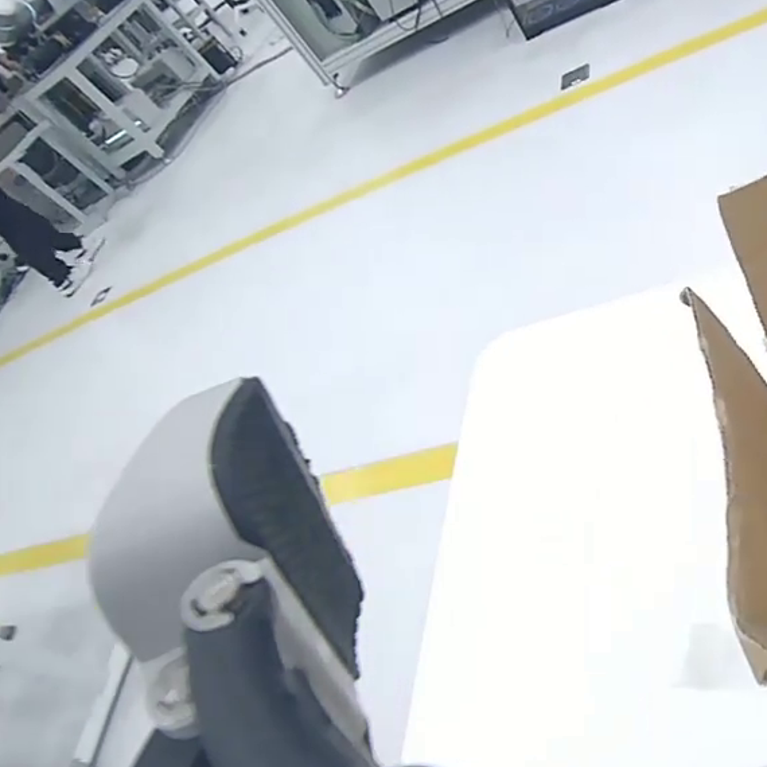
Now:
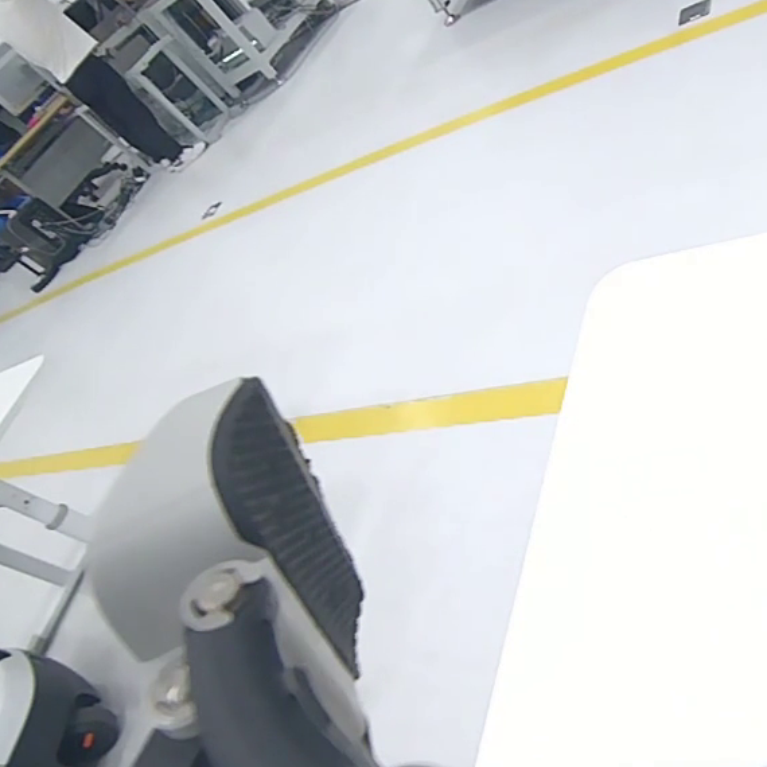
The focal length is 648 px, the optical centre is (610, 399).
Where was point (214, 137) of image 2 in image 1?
[100, 221]
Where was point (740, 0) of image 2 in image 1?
[616, 65]
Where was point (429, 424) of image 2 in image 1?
[344, 497]
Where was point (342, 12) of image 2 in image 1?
[229, 88]
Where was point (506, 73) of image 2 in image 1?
[399, 142]
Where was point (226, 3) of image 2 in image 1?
[107, 85]
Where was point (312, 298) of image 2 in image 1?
[214, 378]
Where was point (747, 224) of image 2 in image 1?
[637, 274]
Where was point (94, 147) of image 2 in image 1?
out of view
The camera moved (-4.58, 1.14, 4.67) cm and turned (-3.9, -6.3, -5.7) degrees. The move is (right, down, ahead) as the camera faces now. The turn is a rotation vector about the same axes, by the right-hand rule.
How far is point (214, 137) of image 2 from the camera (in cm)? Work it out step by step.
Same point in image 1: (100, 221)
Lens distortion: too large to triangulate
Estimated depth ≈ 409.9 cm
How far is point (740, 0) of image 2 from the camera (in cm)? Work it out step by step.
Same point in image 1: (616, 65)
Lens distortion: too large to triangulate
Estimated depth ≈ 210.3 cm
